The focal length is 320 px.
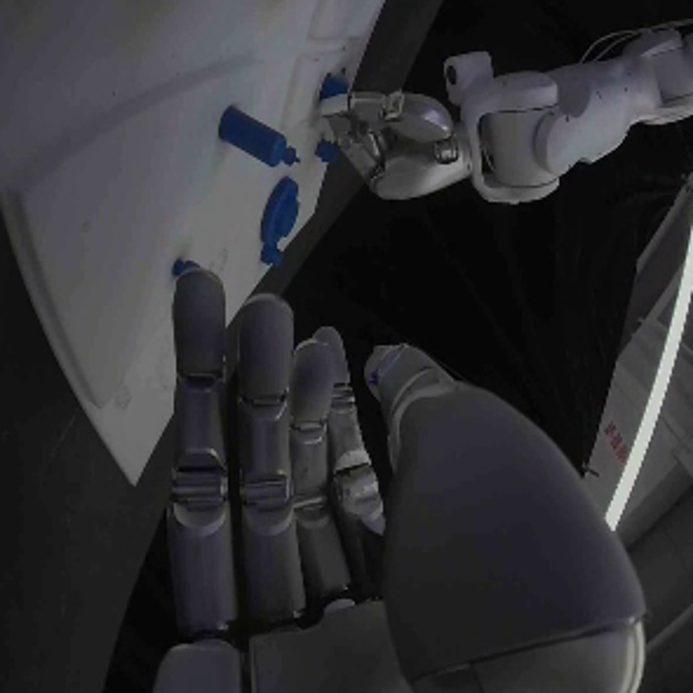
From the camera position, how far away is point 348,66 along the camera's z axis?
303mm

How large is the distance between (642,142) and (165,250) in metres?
1.420

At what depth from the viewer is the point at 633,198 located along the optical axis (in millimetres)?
826

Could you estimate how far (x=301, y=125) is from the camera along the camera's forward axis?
289mm

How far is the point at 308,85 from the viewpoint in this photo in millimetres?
247

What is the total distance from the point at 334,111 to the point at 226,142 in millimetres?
142

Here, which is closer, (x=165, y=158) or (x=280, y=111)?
(x=165, y=158)

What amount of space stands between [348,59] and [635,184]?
47.18 inches

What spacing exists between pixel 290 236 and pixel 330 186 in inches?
5.27

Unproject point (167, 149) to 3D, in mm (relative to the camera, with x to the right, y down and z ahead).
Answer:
(-85, -75, 131)

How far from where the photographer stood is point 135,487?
0.808 ft

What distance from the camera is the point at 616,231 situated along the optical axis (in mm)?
866

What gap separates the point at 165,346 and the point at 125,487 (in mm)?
105

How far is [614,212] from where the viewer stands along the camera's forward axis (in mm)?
851

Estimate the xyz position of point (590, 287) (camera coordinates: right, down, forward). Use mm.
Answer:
(812, -194, 868)

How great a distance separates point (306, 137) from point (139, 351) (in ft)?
0.794

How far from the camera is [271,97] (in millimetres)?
218

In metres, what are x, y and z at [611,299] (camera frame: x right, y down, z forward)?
(0.953, -0.180, 0.898)

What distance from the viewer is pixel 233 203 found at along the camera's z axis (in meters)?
0.224
